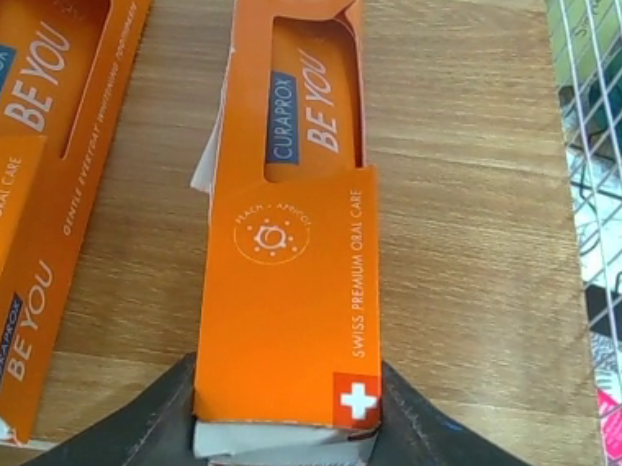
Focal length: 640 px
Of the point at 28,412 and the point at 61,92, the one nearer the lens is the point at 28,412.
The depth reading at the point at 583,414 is 155 millimeters.
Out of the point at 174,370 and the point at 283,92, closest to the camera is the point at 174,370.
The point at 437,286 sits 170 millimeters from the camera.
